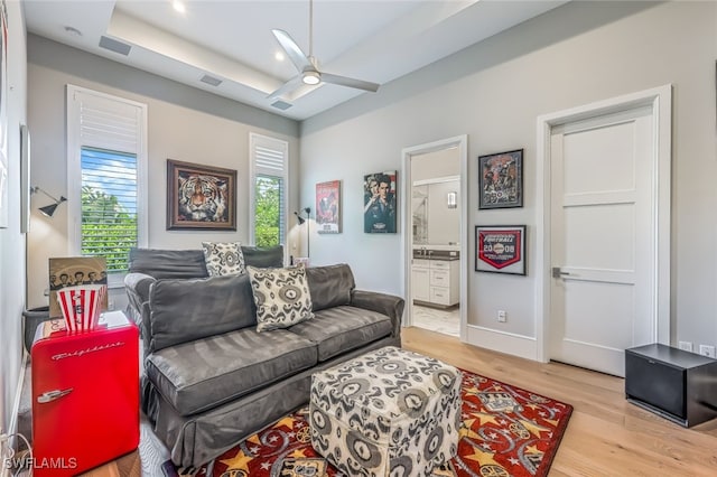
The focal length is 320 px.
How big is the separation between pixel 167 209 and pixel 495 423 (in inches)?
174

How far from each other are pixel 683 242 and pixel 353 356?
8.68 feet

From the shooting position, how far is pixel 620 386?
2.59m

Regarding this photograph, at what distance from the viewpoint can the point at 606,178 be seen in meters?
2.84

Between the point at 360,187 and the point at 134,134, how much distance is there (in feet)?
9.82

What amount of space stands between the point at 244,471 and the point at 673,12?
4200 millimetres

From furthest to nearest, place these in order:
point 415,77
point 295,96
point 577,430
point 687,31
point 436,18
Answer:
point 295,96, point 415,77, point 436,18, point 687,31, point 577,430

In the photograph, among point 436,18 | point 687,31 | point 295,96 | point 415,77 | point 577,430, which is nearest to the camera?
point 577,430

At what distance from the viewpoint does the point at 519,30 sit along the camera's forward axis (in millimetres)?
3205

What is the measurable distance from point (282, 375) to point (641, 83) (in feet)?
11.5

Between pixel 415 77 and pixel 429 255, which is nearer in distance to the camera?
pixel 415 77

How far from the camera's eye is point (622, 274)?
108 inches

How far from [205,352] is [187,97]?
395 cm

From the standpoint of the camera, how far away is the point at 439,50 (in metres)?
3.66

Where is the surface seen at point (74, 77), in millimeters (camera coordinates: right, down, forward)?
(-3177, -1798, 3611)

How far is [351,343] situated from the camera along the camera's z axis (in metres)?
2.55

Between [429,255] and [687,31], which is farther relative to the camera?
[429,255]

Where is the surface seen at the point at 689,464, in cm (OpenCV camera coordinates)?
(177, 121, 173)

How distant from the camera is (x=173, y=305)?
83.7 inches

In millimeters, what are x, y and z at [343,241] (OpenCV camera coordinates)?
(-241, 45, 5145)

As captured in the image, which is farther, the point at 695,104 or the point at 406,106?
the point at 406,106

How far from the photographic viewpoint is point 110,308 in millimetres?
3793

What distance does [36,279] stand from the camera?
336cm
